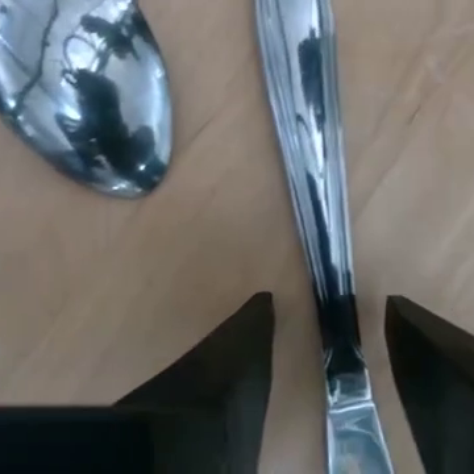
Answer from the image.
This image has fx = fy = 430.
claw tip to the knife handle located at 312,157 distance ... 4.2 cm.
